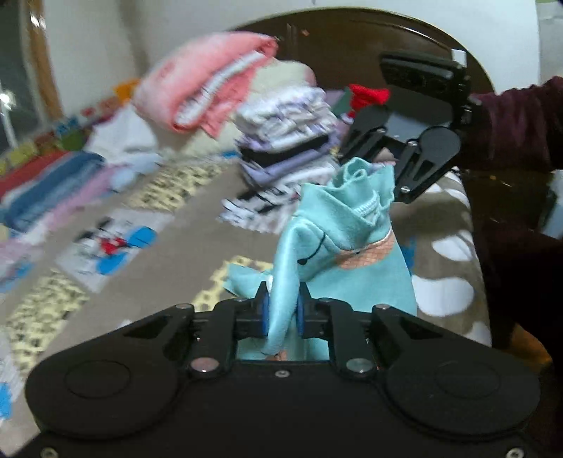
How far into the scene is the point at <243, 245>, counting from the camera in inches? Use a full sentence.

The distance between the lens and the point at <243, 245> is 20.2 inches.

Nearer to camera: the point at <201, 57>, or the point at <276, 223>? Use a full sentence.

Of the point at <201, 57> and the point at <276, 223>, the one in front from the camera's view is the point at <276, 223>.

How far is the point at <421, 330> away from the point at <133, 348> in inches? Use a full sentence.

The real-world distance between the point at <421, 330> and the point at <133, 348> is approximately 3.6 inches.

